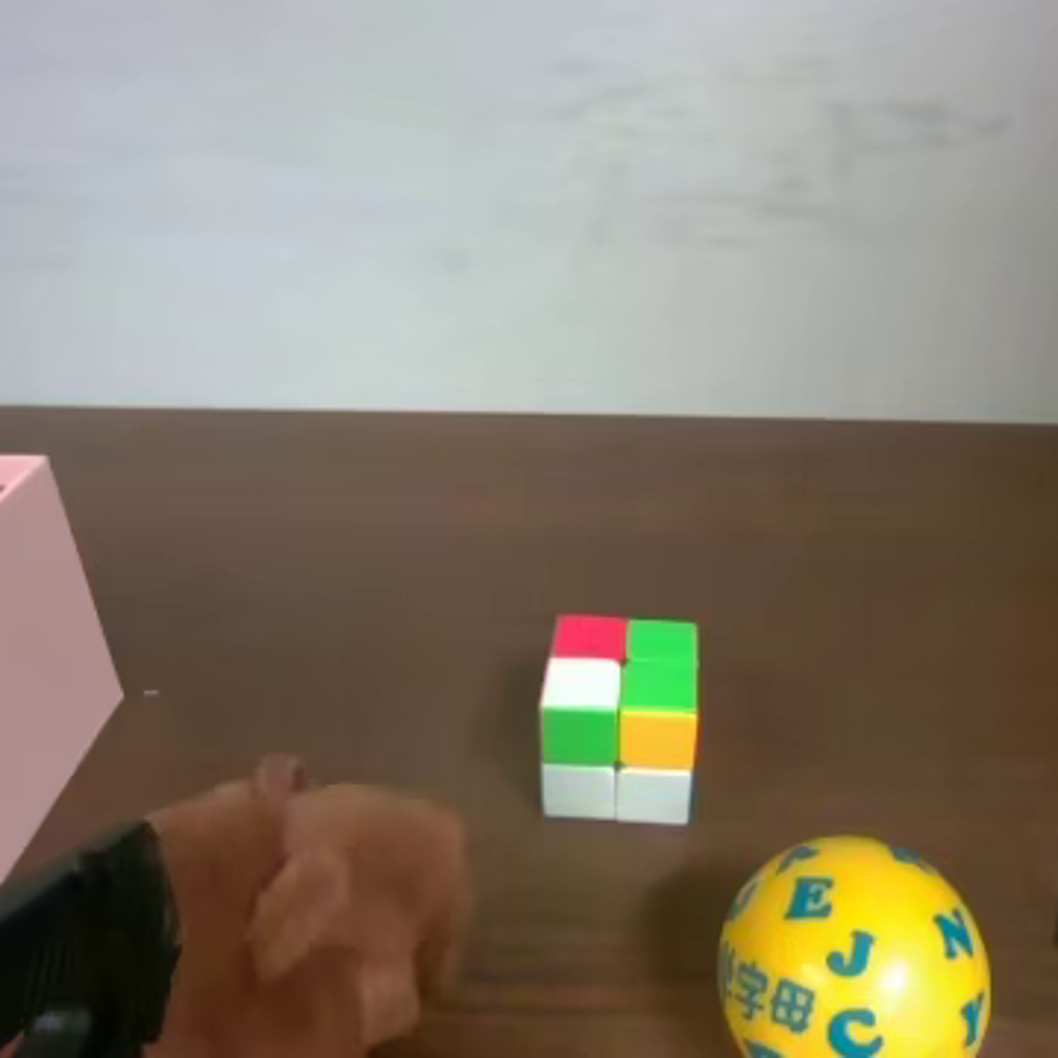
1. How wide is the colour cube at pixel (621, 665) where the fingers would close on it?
Something like 0.049 meters.
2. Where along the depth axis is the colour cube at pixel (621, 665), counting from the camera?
0.311 meters or so.
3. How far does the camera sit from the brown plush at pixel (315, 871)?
Somewhere near 0.216 meters.
